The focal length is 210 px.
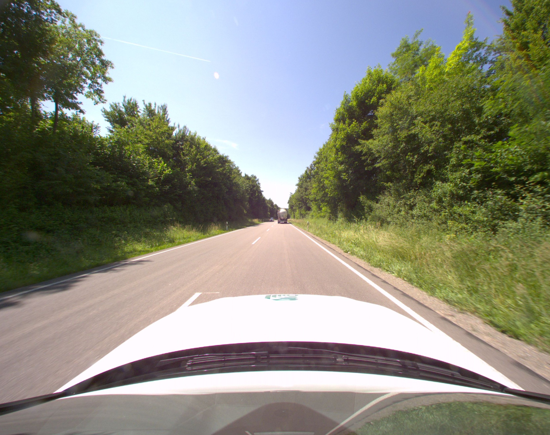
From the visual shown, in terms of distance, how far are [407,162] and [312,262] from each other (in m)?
9.52

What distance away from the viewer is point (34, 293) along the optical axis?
4.39 meters

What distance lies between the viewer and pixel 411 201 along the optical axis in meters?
11.2

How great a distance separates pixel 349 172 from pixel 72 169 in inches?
753

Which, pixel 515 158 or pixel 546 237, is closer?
pixel 546 237

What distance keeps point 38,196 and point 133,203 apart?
643cm

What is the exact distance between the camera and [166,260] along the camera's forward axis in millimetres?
7682

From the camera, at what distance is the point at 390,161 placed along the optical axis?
44.5 ft

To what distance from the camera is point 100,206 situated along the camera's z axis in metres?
13.9

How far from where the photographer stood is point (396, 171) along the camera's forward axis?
1444 cm

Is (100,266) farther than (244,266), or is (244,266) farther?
(100,266)

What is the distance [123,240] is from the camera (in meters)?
11.9

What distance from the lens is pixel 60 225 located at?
10.5 m

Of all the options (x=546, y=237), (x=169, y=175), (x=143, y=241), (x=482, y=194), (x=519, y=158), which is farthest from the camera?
(x=169, y=175)

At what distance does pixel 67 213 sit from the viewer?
433 inches

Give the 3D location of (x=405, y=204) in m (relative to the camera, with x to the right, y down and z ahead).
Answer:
(7.81, -0.75, 12.69)

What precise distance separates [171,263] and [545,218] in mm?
11739

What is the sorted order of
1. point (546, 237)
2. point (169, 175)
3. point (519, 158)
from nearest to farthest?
point (546, 237) < point (519, 158) < point (169, 175)

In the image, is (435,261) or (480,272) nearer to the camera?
(480,272)

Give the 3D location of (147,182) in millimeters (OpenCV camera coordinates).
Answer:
(-11534, -2946, 18009)

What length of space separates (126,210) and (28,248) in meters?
8.18

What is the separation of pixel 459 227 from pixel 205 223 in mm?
26466

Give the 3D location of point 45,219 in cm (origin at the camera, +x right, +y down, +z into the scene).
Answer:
(-1102, 17, 972)
